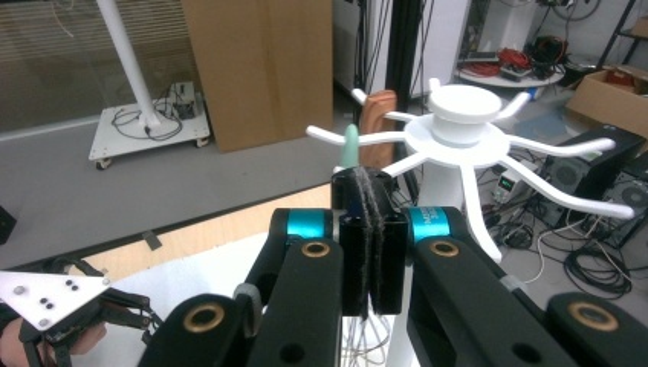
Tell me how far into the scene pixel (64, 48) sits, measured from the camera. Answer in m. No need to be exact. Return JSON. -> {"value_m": 2.0}
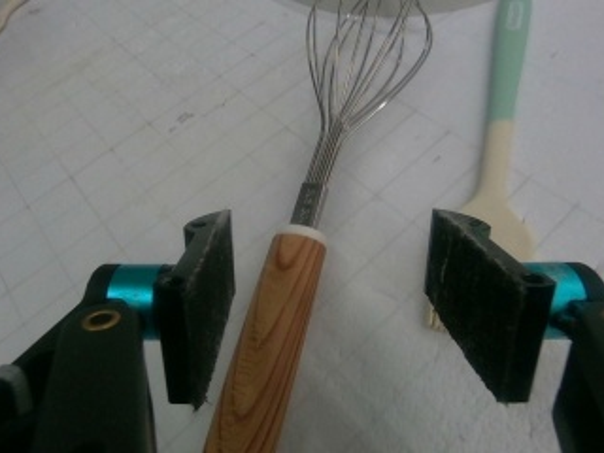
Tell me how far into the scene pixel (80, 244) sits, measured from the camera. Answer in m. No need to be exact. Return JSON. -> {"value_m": 0.2}
